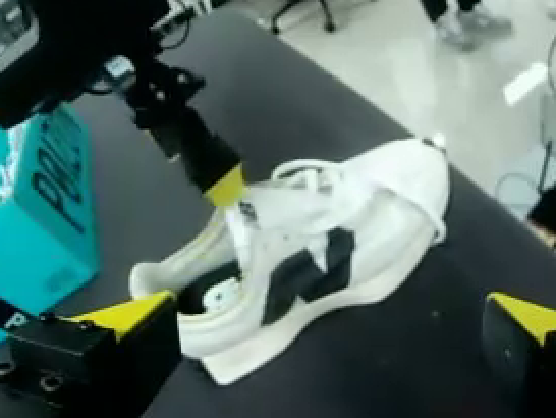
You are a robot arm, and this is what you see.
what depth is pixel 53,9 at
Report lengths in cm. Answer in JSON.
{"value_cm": 16.4}
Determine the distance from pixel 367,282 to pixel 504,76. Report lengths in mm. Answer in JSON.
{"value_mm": 1480}
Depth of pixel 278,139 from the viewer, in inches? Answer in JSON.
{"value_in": 21.3}
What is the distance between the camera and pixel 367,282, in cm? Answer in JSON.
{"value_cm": 34.3}
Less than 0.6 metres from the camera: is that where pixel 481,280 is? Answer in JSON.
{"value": true}
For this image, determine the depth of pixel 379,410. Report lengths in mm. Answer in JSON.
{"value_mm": 295}
